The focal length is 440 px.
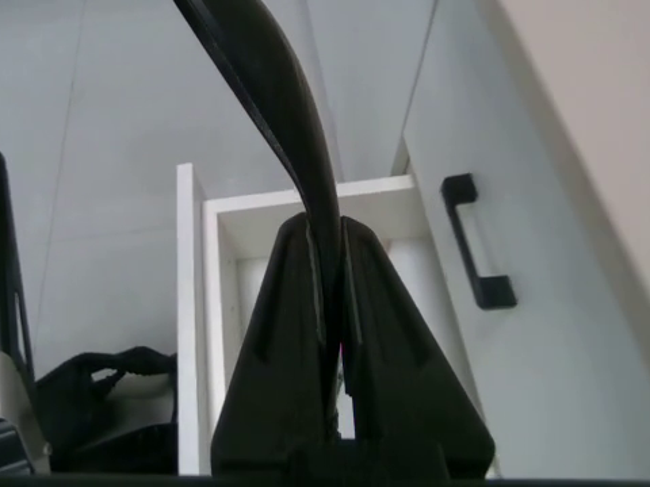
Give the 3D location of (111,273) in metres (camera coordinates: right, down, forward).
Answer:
(-0.495, 0.071, 0.994)

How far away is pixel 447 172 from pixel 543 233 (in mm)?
125

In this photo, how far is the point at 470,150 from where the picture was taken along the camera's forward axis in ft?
0.934

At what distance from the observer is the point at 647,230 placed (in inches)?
5.79

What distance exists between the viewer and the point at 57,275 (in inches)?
39.61

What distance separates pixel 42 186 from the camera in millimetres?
1118

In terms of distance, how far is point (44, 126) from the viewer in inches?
47.25

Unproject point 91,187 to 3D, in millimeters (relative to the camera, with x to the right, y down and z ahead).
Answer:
(-606, -146, 1105)

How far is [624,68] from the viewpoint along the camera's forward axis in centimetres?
17.6

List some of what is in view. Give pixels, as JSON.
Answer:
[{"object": "spoon", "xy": [260, 94]}]

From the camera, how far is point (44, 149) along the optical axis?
1168mm

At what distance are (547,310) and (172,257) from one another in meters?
0.899

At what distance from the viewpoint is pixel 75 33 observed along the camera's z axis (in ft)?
4.472

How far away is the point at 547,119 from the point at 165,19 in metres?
1.469

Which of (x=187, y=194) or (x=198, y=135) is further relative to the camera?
(x=198, y=135)

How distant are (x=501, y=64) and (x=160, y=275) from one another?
898mm

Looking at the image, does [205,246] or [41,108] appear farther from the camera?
[41,108]

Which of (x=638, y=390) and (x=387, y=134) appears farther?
(x=387, y=134)
